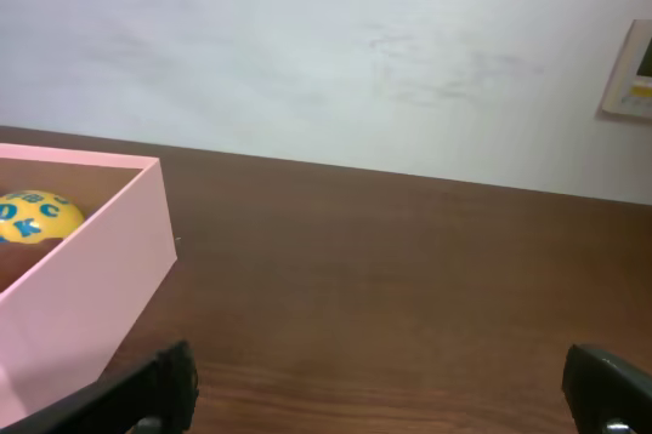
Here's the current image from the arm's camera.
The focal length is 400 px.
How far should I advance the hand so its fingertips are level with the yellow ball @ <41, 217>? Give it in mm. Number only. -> 188
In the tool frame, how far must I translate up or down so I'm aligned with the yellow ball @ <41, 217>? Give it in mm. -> down by 49
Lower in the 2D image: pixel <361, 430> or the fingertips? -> pixel <361, 430>
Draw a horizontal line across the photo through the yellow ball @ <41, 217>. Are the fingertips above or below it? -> below
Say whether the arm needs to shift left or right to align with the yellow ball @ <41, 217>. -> left
